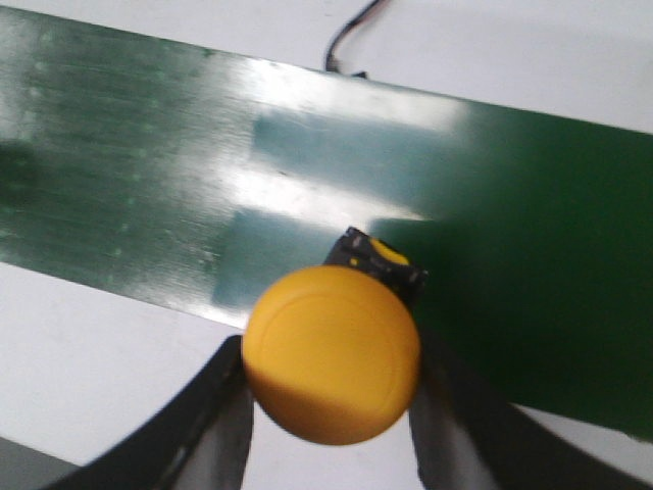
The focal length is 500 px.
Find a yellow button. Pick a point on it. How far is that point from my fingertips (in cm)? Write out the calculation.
Where the fingertips would meet: at (336, 371), depth ≈ 11.7 cm
Yellow button: at (332, 341), depth ≈ 9.9 cm
Forward = object depth - fingertip depth = 9.9 - 11.7 = -1.8 cm
Right of the fingertips ≈ -0.1 cm
Down from the fingertips ≈ -1.1 cm
Distance = √(forward² + right² + down²) = √((-1.8)² + (-0.1)² + (-1.1)²) = 2.1 cm
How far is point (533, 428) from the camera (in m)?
0.074
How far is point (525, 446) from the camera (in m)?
0.068
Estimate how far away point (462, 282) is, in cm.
25.9
